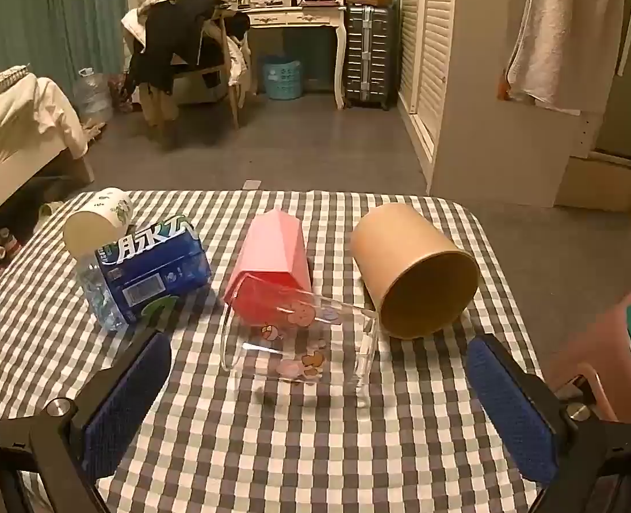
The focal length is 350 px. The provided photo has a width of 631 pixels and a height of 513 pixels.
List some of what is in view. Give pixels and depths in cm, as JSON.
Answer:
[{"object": "green-topped pink stool", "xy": [601, 363], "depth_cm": 34.2}]

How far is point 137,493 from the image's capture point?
0.573 feet

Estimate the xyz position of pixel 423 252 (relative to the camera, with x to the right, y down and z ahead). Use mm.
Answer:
(73, -2, 235)

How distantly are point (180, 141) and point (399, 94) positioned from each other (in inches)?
58.83

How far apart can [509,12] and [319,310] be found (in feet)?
4.071

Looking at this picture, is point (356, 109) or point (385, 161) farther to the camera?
point (356, 109)

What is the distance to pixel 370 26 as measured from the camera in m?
1.877

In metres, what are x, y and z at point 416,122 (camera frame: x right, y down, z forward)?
(0.553, -0.724, 1.781)

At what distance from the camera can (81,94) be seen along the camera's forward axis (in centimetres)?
209.3

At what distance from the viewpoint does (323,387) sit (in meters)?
0.249

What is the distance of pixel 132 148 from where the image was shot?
1854 mm

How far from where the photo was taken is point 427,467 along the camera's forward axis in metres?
0.196

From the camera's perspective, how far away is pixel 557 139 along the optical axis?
1.135m

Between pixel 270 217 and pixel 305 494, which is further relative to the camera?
pixel 270 217

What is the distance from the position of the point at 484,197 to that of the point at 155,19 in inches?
66.63

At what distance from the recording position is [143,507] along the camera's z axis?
0.550 ft

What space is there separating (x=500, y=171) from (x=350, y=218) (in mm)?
1150

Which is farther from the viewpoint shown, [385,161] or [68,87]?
[68,87]
